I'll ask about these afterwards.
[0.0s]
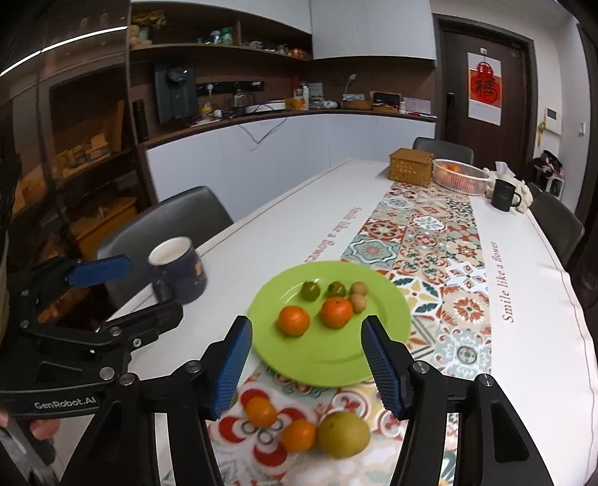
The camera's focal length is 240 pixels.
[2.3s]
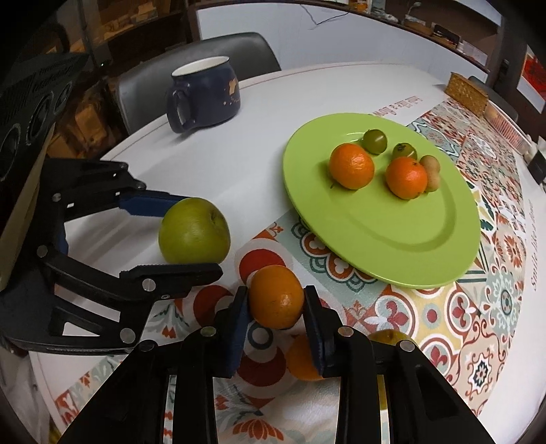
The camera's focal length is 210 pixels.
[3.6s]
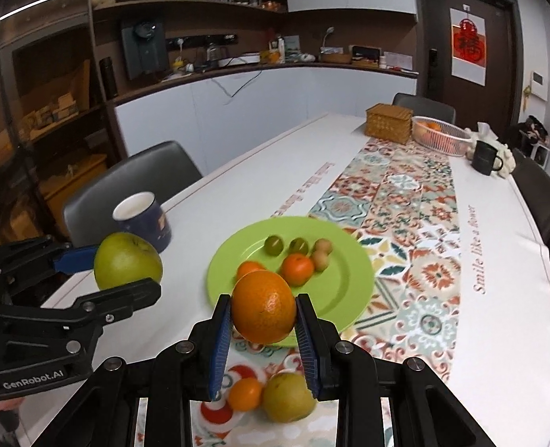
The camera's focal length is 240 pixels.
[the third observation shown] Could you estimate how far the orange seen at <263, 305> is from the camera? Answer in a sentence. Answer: The z-distance from the camera to the orange seen at <263, 305> is 9.4 centimetres.
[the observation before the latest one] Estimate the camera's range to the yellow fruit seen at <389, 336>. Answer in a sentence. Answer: The camera depth at the yellow fruit seen at <389, 336> is 8.9 centimetres.
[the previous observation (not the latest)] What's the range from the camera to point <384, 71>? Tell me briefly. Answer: The distance between the lens and point <384, 71> is 42.2 centimetres.
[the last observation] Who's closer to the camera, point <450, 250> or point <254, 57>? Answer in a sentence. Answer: Point <450, 250> and point <254, 57> differ in depth, and the closer of them is point <450, 250>.
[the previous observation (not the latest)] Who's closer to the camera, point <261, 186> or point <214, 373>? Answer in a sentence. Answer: Of point <261, 186> and point <214, 373>, the lower depth value goes to point <214, 373>.
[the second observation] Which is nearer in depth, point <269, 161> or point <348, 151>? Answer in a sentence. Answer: Of point <269, 161> and point <348, 151>, the camera is closer to point <348, 151>.
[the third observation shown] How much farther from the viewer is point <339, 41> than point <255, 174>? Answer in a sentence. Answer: Point <339, 41> is more remote from the camera than point <255, 174> by 104.5 centimetres.
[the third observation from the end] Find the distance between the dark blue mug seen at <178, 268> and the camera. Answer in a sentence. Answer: In camera coordinates, the dark blue mug seen at <178, 268> has a depth of 32.5 centimetres.
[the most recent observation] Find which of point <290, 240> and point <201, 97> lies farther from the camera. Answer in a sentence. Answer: Of the two, point <290, 240> and point <201, 97>, the farther is point <201, 97>.
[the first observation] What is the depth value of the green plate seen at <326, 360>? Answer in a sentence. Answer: The estimated depth of the green plate seen at <326, 360> from the camera is 25.3 centimetres.
